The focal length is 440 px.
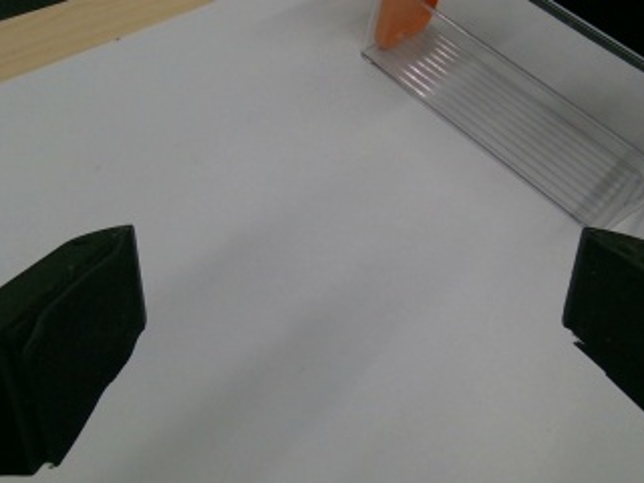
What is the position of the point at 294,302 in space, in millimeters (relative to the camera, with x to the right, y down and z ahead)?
(-17, 37, 266)

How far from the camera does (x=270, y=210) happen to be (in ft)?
0.974

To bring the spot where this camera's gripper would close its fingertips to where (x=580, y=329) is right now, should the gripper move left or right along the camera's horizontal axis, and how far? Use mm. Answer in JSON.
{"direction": "right", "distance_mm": 40}

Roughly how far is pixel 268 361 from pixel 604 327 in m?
0.194

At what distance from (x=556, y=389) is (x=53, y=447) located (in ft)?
0.901

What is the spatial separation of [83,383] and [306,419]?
0.594 ft

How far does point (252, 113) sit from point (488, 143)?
19.2 centimetres

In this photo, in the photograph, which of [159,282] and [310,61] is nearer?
[159,282]

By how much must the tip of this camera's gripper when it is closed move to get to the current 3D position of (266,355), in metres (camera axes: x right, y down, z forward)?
(-0.042, 0.057, 0.134)

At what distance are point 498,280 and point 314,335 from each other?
132 mm

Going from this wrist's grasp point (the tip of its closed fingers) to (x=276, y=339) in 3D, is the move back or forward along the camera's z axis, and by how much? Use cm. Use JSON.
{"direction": "forward", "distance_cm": 13.9}

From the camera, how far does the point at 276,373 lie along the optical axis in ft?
0.798

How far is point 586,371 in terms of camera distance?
0.269 m

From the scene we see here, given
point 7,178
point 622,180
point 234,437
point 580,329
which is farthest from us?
point 622,180

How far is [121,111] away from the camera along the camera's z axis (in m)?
0.322

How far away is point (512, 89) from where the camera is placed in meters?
0.398

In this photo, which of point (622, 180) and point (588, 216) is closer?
point (588, 216)

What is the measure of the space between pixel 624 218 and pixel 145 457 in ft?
1.124

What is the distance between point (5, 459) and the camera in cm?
6.1

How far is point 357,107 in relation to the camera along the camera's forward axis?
359 millimetres

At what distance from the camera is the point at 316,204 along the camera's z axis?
30.5 centimetres

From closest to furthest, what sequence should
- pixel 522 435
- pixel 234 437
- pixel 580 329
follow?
pixel 580 329, pixel 234 437, pixel 522 435

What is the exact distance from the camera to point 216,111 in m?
0.335

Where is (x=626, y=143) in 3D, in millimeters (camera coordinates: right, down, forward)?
(189, -61, 268)

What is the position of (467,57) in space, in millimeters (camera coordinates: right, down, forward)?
(138, -175, 412)

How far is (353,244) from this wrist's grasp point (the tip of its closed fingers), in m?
0.179

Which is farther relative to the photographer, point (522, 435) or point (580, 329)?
point (522, 435)
